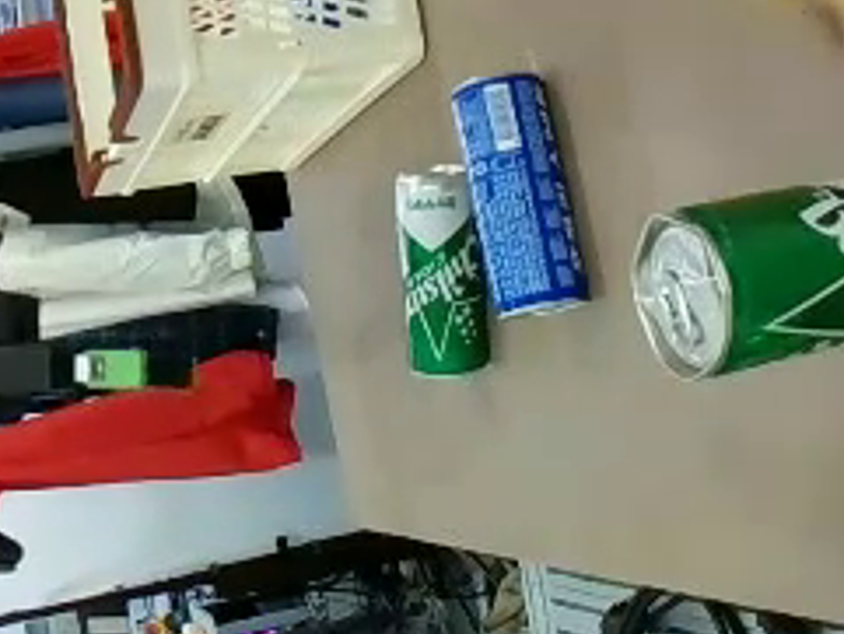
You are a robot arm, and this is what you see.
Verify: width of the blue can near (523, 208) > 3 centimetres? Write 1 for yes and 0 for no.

1

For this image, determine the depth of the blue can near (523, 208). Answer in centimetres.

around 68 centimetres

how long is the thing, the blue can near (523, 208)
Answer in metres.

around 0.13 metres

